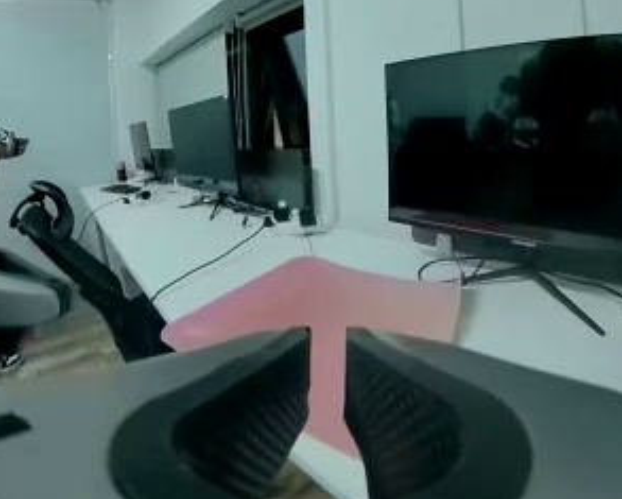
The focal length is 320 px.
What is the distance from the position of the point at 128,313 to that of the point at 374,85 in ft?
3.478

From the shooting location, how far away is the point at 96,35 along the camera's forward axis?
6.629 feet

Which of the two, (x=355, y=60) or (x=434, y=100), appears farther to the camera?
(x=355, y=60)

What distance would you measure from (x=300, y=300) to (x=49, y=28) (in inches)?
116.61

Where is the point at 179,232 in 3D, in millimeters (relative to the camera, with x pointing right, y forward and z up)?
(-468, 1109, 49)

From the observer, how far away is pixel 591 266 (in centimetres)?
53.1

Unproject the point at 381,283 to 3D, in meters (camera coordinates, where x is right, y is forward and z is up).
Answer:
(0.147, 0.679, -0.074)

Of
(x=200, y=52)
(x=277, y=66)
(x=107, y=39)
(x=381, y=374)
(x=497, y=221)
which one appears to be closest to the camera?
(x=381, y=374)

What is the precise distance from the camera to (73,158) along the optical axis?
2234 mm

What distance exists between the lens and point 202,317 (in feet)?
2.008

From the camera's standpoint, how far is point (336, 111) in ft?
3.322

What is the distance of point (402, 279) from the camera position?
27.07 inches

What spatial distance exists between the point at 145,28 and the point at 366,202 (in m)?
2.496

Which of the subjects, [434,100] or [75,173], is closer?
[434,100]

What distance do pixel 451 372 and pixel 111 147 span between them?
303.4cm

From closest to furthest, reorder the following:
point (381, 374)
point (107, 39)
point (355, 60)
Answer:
1. point (381, 374)
2. point (355, 60)
3. point (107, 39)

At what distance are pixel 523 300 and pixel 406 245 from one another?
1.227 ft

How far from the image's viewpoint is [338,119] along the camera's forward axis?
101.6 centimetres

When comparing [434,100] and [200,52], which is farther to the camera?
[200,52]

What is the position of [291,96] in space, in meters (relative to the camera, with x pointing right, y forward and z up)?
(-0.106, 1.521, 0.781)

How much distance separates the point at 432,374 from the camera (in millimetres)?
88

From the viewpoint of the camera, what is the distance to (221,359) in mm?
86

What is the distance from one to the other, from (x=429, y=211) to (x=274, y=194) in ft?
2.330
